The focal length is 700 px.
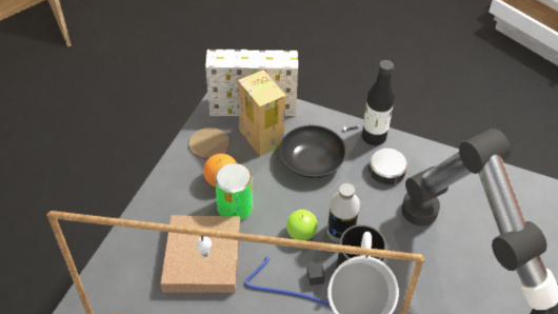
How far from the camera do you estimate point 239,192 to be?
1405 mm

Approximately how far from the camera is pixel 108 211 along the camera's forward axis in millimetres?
2390

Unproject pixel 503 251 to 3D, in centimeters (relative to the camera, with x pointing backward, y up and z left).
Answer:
(-112.2, -15.5, -36.8)

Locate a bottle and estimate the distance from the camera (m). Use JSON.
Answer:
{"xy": [379, 106], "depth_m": 1.522}

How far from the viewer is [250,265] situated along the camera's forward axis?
141.7 cm

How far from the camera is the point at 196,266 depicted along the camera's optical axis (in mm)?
1377

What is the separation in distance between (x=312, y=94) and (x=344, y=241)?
1.43 m

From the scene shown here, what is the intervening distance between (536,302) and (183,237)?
0.68m

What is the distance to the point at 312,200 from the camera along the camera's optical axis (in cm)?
152.0

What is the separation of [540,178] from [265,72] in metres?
0.68

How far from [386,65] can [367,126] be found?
0.18 meters

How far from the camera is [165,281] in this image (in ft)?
4.45

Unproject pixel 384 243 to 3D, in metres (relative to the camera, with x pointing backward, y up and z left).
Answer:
(-1.345, -0.168, -0.205)

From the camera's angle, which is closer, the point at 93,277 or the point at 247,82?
the point at 93,277

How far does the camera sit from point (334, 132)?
1598 mm

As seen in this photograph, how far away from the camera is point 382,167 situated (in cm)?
153.7

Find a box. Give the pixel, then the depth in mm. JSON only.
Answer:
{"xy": [261, 112], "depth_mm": 1487}
